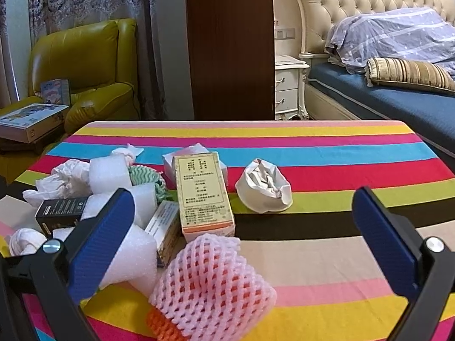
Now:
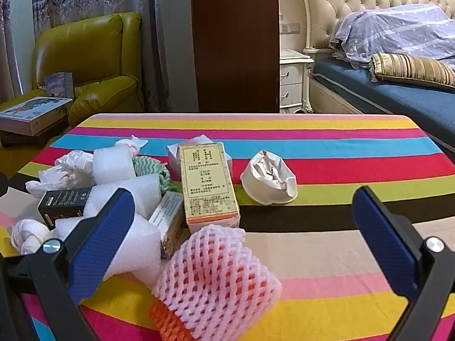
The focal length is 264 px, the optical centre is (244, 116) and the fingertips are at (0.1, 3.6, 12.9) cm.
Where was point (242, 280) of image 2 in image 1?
[237, 289]
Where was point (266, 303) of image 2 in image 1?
[262, 310]
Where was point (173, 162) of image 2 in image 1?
[169, 171]
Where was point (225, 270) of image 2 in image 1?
[221, 278]
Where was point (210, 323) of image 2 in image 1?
[206, 330]
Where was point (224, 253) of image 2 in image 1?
[219, 262]
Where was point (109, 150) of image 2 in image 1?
[105, 159]
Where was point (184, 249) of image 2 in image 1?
[180, 258]
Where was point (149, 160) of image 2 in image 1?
[145, 169]
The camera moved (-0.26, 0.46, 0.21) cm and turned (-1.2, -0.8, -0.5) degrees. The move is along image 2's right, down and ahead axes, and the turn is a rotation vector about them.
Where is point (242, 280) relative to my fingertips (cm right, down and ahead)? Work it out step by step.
In image 1: (237, 289)
Lens distortion: too large to triangulate
Estimated depth: about 16.8 cm
Right of the camera: about -0.1 cm
Down from the camera: about 12.1 cm
Offset = (right, down, depth) - fingertips = (-0.1, 12.1, 16.8) - (0.1, 3.6, 12.9) = (-0.2, 8.5, 3.9) cm
Between the fingers? no
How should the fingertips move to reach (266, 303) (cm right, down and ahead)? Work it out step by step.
In image 1: (262, 310)
Lens distortion: too large to triangulate
Estimated depth: about 15.9 cm
Right of the camera: about 1.7 cm
Down from the camera: about 13.8 cm
Offset = (right, down, depth) - fingertips = (1.7, 13.8, 15.9) - (0.1, 3.6, 12.9) = (1.6, 10.2, 3.0) cm
Between the fingers? no
